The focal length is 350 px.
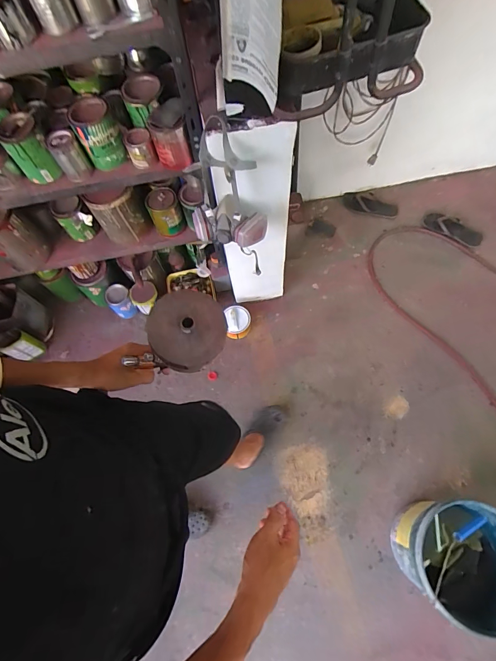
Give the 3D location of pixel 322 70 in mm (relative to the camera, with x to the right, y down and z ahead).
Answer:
(148, -518, 694)

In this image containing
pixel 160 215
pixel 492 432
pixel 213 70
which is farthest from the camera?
pixel 492 432

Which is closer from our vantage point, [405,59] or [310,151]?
[405,59]

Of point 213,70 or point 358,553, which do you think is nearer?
point 213,70

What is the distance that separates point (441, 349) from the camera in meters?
1.527

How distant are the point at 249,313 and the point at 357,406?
59.7 centimetres

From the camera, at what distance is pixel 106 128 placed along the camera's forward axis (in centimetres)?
93.8

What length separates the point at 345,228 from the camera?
5.719 ft

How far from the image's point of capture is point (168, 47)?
2.406 ft

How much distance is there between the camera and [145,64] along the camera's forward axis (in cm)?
102.4

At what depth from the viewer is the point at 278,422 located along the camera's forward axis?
4.370 feet

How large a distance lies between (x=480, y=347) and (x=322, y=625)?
1241 mm

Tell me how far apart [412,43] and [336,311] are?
1035 millimetres

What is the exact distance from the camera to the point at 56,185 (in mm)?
1045

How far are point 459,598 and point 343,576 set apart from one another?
33.8cm

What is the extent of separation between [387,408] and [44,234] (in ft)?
4.894

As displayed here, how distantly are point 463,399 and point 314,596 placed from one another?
93.7cm

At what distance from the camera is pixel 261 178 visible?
95.5 centimetres

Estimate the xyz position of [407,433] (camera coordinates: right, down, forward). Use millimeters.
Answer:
(624, 403, 1365)

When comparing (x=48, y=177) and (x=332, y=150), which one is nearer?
(x=48, y=177)

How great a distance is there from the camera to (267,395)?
1.463 metres

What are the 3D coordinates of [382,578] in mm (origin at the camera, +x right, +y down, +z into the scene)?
(463, 854, 1198)

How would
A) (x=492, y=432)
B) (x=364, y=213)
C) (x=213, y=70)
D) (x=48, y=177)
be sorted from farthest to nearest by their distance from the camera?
(x=364, y=213) > (x=492, y=432) > (x=48, y=177) > (x=213, y=70)
